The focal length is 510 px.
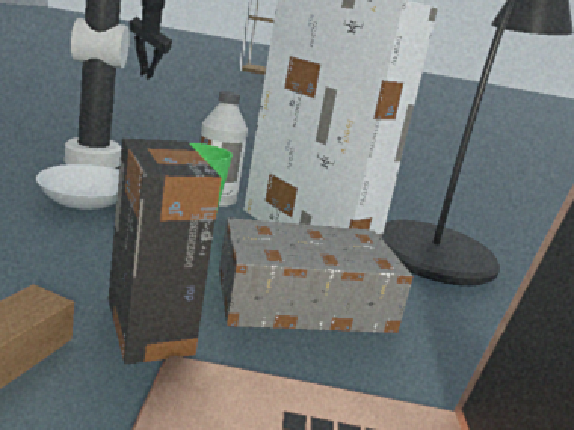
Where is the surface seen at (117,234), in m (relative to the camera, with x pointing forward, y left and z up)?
(0.438, 0.146, -0.016)

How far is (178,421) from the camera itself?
34.8cm

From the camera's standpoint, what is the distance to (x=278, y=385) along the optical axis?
0.398 metres

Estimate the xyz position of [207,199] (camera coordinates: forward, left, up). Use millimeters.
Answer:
(377, 59, 11)

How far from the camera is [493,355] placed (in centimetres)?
37.8

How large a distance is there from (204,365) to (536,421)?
224 mm

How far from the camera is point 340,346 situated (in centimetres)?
48.0

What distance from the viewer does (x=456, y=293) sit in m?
0.619

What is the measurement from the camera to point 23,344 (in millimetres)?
366

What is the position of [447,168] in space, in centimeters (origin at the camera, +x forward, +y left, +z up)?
(121.3, -37.6, 11.1)

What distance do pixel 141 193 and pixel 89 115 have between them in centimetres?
46.7

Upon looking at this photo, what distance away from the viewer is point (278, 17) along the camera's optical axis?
63.7 cm

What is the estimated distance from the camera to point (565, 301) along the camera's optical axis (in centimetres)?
31.7

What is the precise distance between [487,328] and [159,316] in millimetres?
347

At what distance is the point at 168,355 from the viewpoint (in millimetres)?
418
